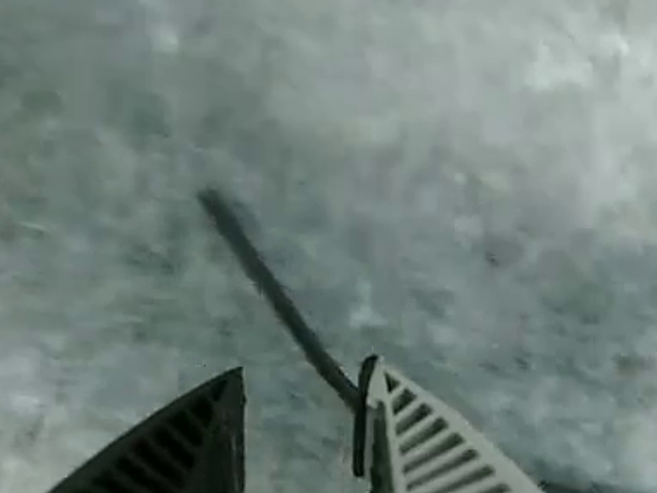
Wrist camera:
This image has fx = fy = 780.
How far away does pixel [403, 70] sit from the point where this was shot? 13.6 centimetres
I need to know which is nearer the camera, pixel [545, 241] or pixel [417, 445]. pixel [417, 445]
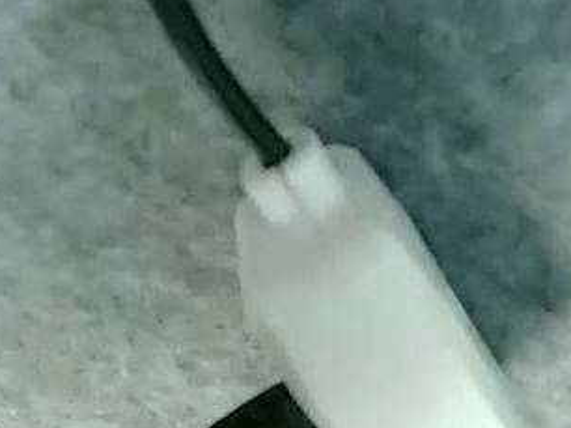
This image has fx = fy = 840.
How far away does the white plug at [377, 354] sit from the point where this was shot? 10.7 centimetres
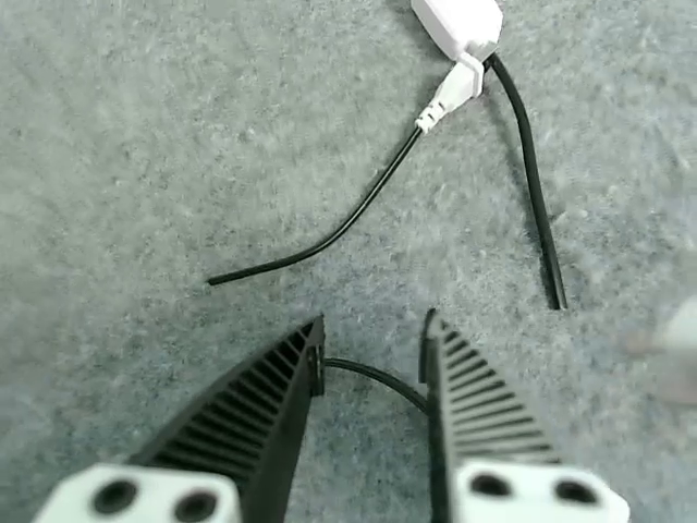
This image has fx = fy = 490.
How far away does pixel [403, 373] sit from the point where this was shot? 20.0 centimetres
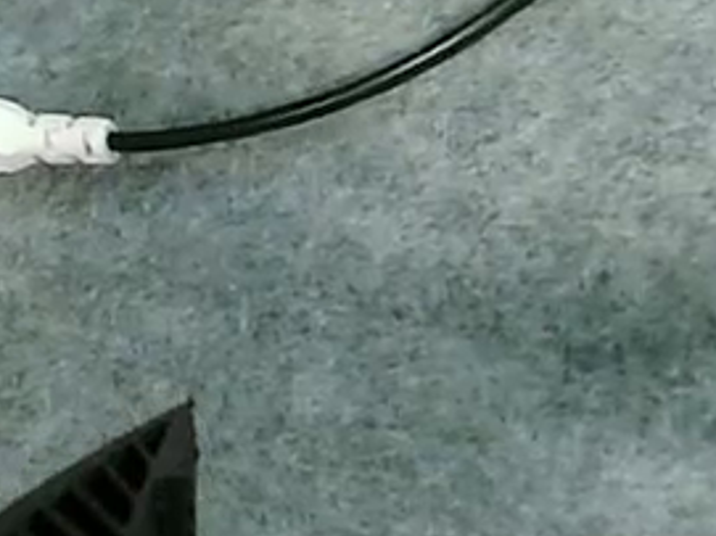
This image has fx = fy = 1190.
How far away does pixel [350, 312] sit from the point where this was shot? 19.1 centimetres
